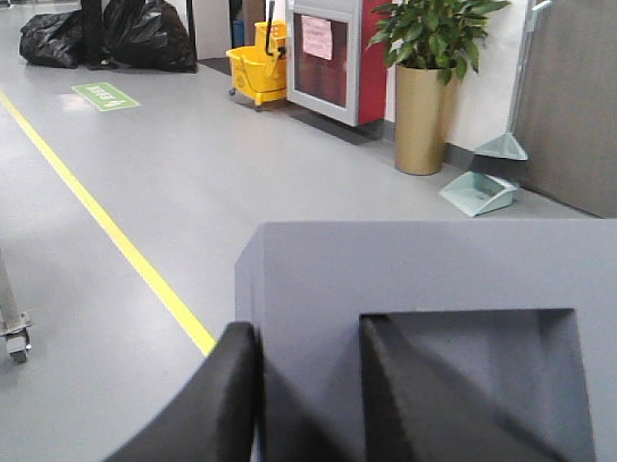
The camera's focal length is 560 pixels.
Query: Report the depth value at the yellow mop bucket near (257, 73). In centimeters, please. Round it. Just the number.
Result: 356
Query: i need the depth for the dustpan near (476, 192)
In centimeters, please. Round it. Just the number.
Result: 253
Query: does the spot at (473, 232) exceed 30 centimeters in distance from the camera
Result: No
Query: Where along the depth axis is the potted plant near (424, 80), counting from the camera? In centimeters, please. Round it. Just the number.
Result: 256
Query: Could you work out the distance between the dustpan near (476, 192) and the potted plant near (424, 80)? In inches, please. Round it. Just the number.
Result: 22
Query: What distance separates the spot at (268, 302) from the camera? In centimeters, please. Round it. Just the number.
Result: 11
